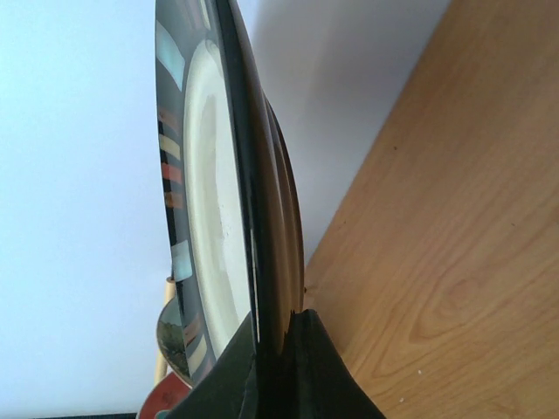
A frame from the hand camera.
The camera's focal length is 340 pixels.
The spot at pixel column 191, row 134 appears at a camera distance of 0.192 m.
The direct distance between the spot at pixel column 78, row 385 and the plate at column 219, row 201 works out to 0.752 m.
In the real scene, the spot at pixel column 272, row 180 and the spot at pixel column 191, row 134 are separated by 0.135 m, point to point.
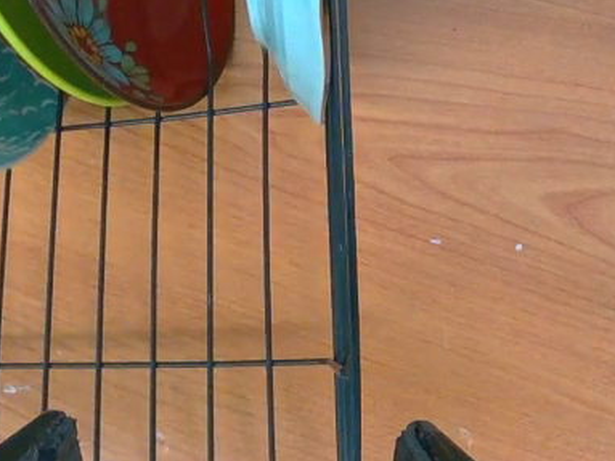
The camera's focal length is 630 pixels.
The spot at pixel column 508, row 135 appears at a camera distance of 0.301 m.
The direct distance between the spot at pixel column 85, row 124 and the spot at pixel column 270, row 416 works out to 0.174 m.
In the real scene, the spot at pixel column 171, row 206 and the spot at pixel column 508, row 135 are separated by 0.163 m, point to point.
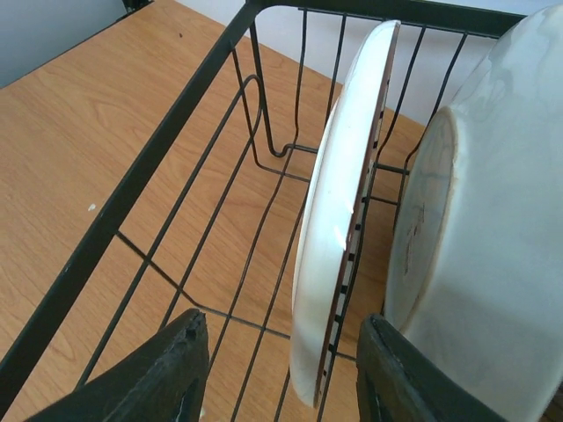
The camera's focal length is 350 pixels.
The spot at pixel column 442, row 282 appears at a camera distance of 0.127 m.
The direct distance between the reddish-edged plate at column 339, row 220 and the spot at pixel column 189, row 316 works out to 0.050 m.
In the real scene, the spot at pixel column 350, row 323 and the spot at pixel column 471, row 265 are separated by 0.169 m, point to point.
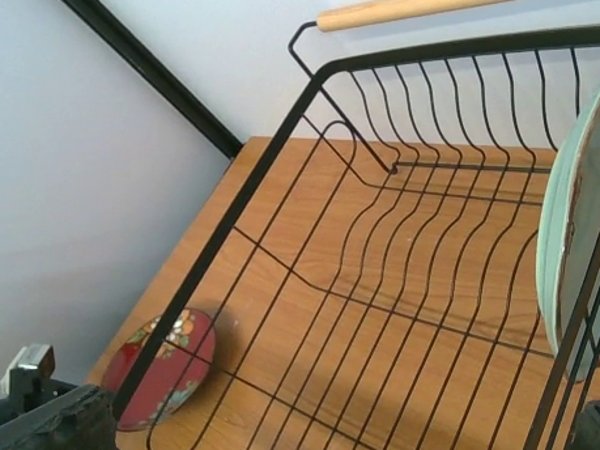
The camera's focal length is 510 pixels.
The spot at pixel column 442, row 340 appears at a camera distance of 0.441 m.
The direct distance between the mint green plate at column 582, row 204 and the spot at pixel column 387, row 118 works out to 0.369 m.
In the real scene, the spot at pixel column 522, row 86 and the spot at pixel column 161, row 420 are separated by 0.503 m, point to point.
